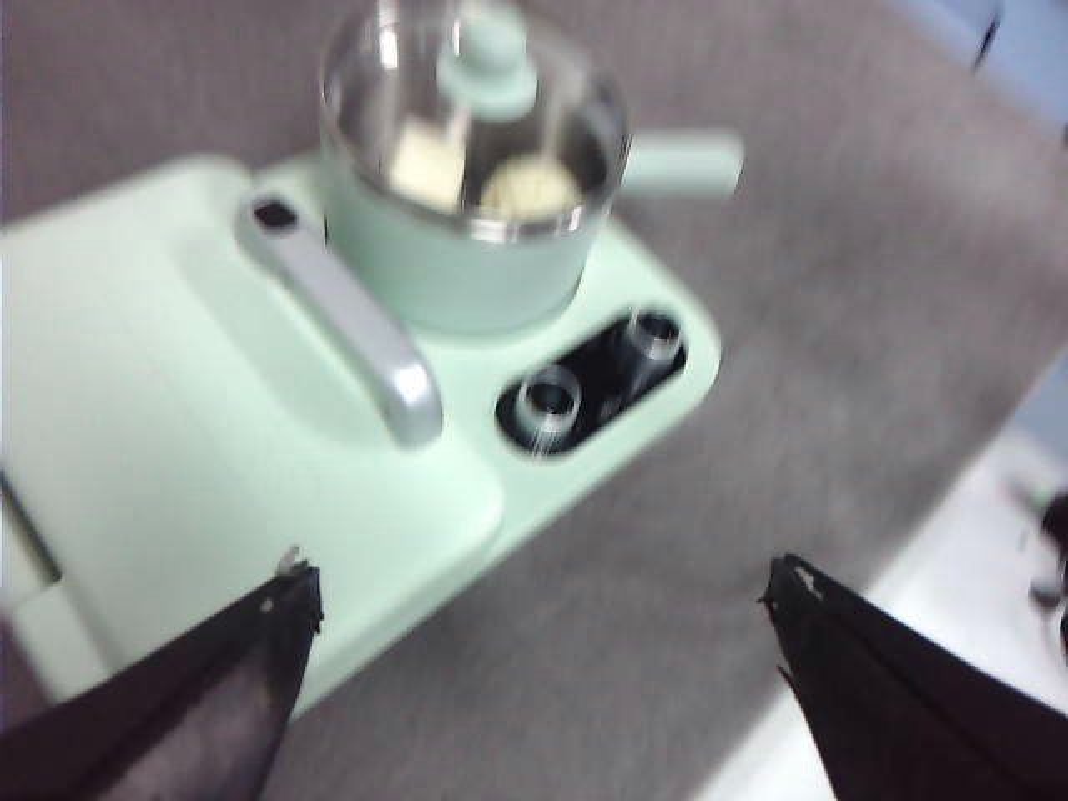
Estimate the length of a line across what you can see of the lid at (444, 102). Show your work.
Physical span ≈ 15.5 cm
Edges: (325, 55), (622, 172)
Span in the image = sqrt((622 - 325)^2 + (172 - 55)^2) = 319 px
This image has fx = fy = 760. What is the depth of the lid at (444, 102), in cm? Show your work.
Depth = focal length * physical span / span in the image = 760 * 15.5 / 319 = 36.9 cm
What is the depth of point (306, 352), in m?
0.35
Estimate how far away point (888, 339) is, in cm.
57.6
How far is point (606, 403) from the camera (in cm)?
41.5
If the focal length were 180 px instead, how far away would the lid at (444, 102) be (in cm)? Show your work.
Depth = focal length * physical span / span in the image = 180 * 15.5 / 319 = 8.7 cm
